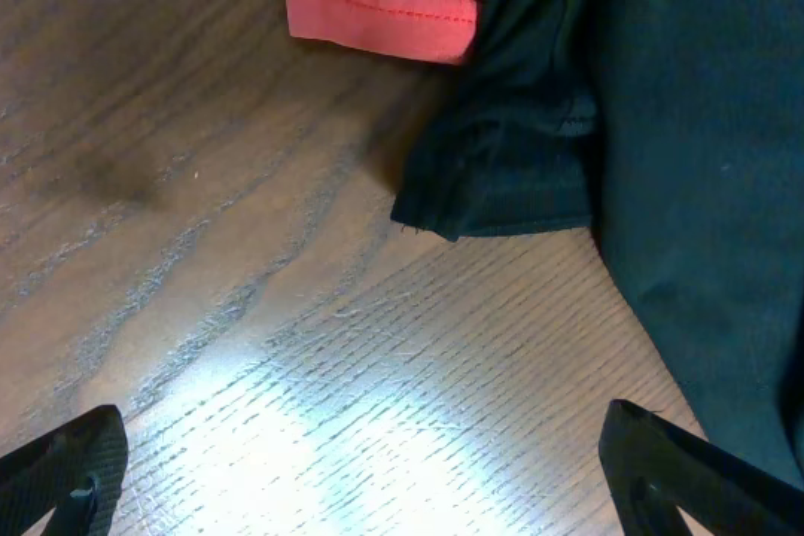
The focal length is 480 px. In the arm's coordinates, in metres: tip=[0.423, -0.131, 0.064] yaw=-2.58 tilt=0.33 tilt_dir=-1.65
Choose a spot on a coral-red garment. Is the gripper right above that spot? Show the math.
Coral-red garment: at (408, 29)
Where the gripper would land: (316, 330)
Gap right in the image ~ 0.025 m
Gap up in the image ~ 0.096 m
Image right, in the arm's axes = (cos(yaw), sin(yaw)) = (cos(-2.58), sin(-2.58)) = (-0.846, -0.533)
Image up, in the arm's axes = (-sin(yaw), cos(yaw)) = (0.533, -0.846)
Move = gap right * image right + gap up * image up = 0.025 * (-0.846, -0.533) + 0.096 * (0.533, -0.846) = (0.030, -0.095) m
Goal = tip + move = (0.423, -0.131) + (0.030, -0.095) = (0.453, -0.226) m
Distance to move = sqrt(0.030**2 + (-0.095)**2) = 0.100 m
Lined up (within 0.02 m)? 0.100 >= 0.02, so no
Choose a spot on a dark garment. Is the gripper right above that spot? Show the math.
Dark garment: at (712, 72)
Where the gripper would land: (316, 330)
Gap right in the image ~ 0.116 m
Gap up in the image ~ 0.084 m
Image right, in the arm's axes = (cos(yaw), sin(yaw)) = (cos(-2.58), sin(-2.58)) = (-0.846, -0.533)
Image up, in the arm's axes = (-sin(yaw), cos(yaw)) = (0.533, -0.846)
Move = gap right * image right + gap up * image up = 0.116 * (-0.846, -0.533) + 0.084 * (0.533, -0.846) = (-0.053, -0.133) m
Goal = tip + move = (0.423, -0.131) + (-0.053, -0.133) = (0.370, -0.264) m
Distance to move = sqrt((-0.053)**2 + (-0.133)**2) = 0.143 m
Lined up (within 0.02 m)? 0.143 >= 0.02, so no
